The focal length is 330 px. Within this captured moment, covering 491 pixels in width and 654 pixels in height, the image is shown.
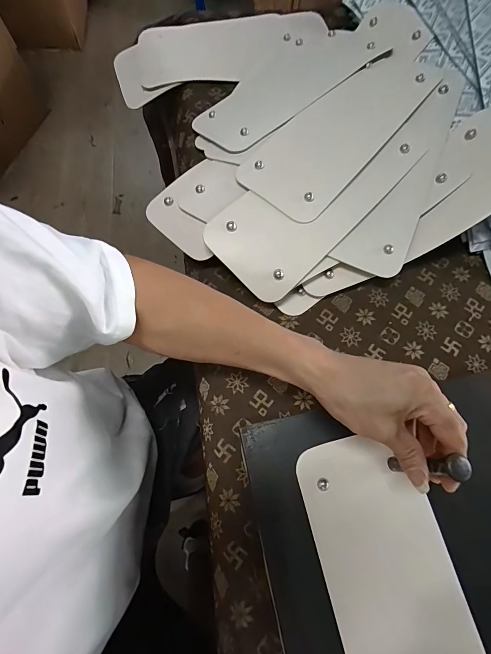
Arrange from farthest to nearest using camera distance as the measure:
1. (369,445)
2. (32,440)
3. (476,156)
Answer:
(476,156)
(369,445)
(32,440)

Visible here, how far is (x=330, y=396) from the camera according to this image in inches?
11.20

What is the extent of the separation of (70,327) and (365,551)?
1.091 feet

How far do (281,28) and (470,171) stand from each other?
1.313 feet

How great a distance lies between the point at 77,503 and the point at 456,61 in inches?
25.55

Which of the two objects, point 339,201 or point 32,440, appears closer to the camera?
point 32,440

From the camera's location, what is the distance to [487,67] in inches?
15.89

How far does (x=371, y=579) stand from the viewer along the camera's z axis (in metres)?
0.302

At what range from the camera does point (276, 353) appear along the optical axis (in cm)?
29.5

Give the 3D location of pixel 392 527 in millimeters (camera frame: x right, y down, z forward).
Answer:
(141, 192, 318)

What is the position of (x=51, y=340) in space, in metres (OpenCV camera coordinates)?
(-0.159, 0.011, 0.273)

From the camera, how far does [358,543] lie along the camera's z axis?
0.314 m

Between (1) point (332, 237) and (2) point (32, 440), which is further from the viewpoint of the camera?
(1) point (332, 237)

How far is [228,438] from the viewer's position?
0.352 m

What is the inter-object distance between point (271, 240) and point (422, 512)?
318mm

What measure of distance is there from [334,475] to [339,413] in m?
0.093

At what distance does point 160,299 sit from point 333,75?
16.09 inches

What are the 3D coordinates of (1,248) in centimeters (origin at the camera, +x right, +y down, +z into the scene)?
(-14.3, -4.6, 19.6)

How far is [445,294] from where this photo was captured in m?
0.418

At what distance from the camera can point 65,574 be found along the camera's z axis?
26.2 centimetres

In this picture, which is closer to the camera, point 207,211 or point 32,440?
point 32,440

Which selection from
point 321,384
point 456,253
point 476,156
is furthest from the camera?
point 456,253

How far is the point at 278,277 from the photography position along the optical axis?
1.246ft
